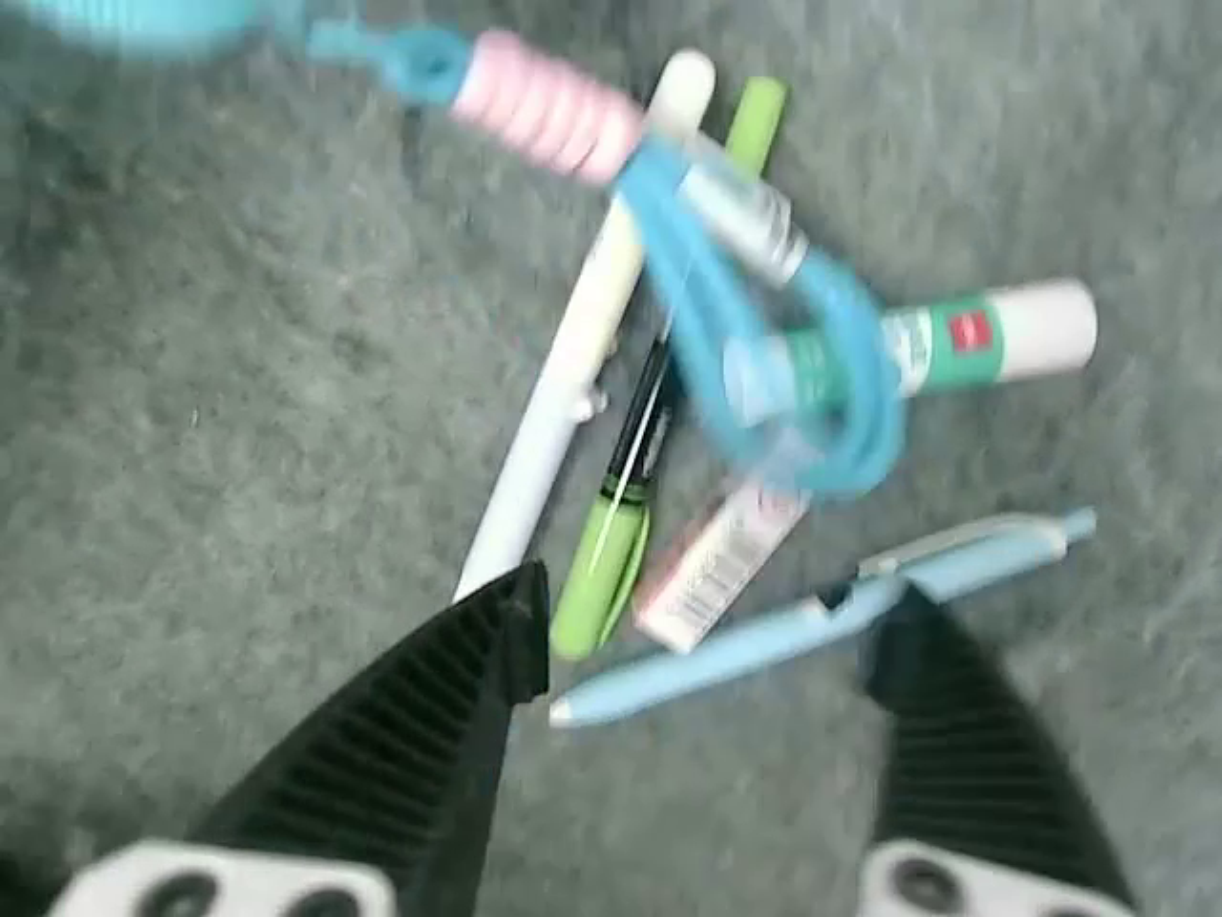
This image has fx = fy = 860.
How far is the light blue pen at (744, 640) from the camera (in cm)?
21.8
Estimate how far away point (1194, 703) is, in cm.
23.5
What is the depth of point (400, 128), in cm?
18.6
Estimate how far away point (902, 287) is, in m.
0.20
